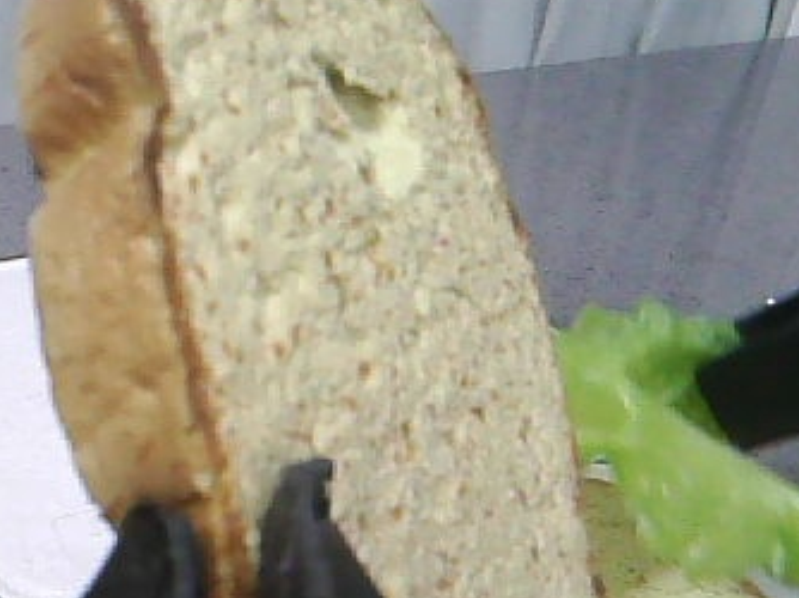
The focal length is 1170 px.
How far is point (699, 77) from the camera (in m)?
0.94
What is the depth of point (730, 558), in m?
0.30
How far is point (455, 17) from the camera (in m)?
0.87
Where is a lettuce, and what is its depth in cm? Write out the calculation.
Position in the image: (716, 515)
Edges: (597, 306), (794, 583)
Apparent span = √((794 − 597)² + (583 − 306)²) = 340 px
Actual span ≈ 9.7 cm
Depth = focal length × actual span / apparent span = 1170 × 9.7 / 340 = 33.4 cm
